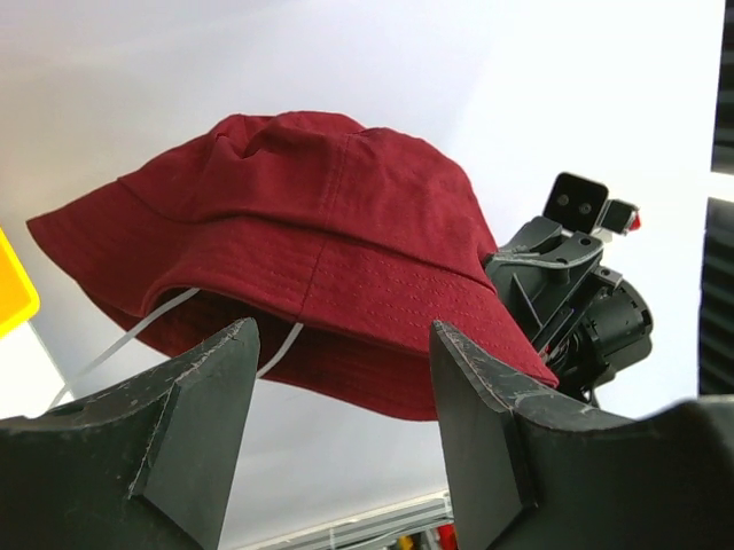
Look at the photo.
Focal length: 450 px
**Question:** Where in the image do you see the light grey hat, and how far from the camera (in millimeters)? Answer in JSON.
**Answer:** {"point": null, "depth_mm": null}

**Question:** How far away does the red hat at (x=309, y=228) sit from the point where this was shot? (Unit: millimeters) Answer in JSON.
**Answer:** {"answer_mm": 197}

**Question:** Guess how far the surface at (x=320, y=481) is from the lens. (Unit: millimeters) Answer in JSON.
**Answer:** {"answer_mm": 785}

